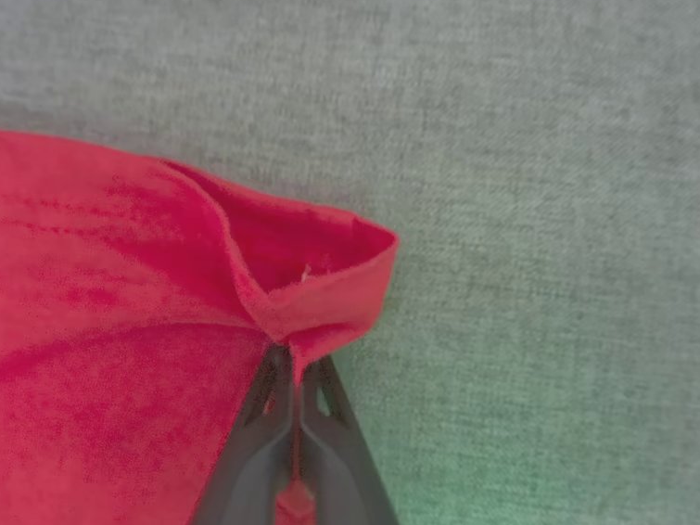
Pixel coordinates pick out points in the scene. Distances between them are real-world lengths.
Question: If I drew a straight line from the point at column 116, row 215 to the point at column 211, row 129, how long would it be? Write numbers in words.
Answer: Three centimetres

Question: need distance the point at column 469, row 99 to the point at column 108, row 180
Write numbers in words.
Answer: Eight centimetres

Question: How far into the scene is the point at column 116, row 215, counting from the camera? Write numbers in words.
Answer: Nine centimetres

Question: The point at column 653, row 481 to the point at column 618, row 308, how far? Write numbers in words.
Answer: Four centimetres

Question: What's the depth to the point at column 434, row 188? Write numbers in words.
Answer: Ten centimetres

